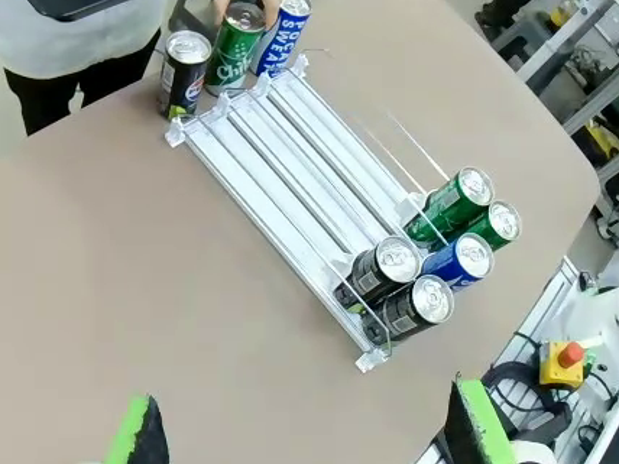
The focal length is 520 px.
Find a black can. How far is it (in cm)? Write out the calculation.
Position in the image: (386, 268)
Opposite edges: (363, 253), (388, 294)
Apparent size = √((388 − 363)² + (294 − 253)²) = 48 px
Actual size ≈ 5.1 cm
Distance from the camera = focal length × actual size ÷ apparent size = 520 × 5.1 ÷ 48 = 55.2 cm
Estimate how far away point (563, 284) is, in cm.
95.6
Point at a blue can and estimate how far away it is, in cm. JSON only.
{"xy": [460, 263], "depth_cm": 52.8}
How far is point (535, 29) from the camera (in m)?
2.055
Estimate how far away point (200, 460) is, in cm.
51.6
